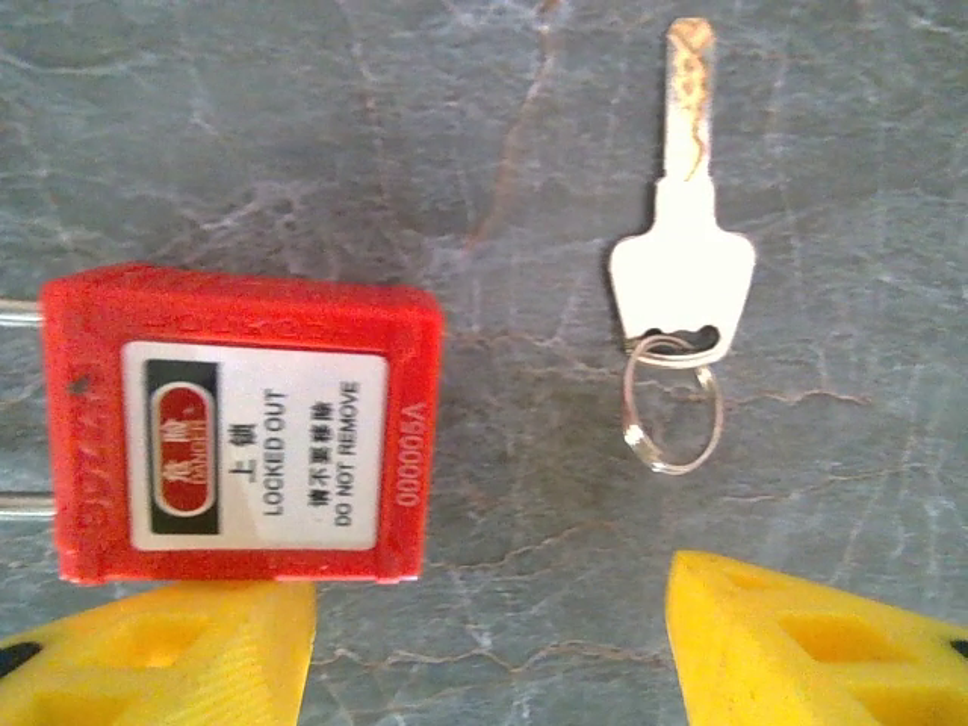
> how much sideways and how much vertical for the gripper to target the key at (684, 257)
Just 3 centimeters right and 5 centimeters up.
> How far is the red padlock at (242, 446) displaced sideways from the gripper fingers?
3 centimeters left, approximately.
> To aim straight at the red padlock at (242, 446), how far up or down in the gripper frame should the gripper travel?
Offset is 3 centimeters up.
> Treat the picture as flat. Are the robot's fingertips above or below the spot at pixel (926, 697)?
In the picture, the robot's fingertips are above the spot at pixel (926, 697).
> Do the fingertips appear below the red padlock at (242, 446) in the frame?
Yes.
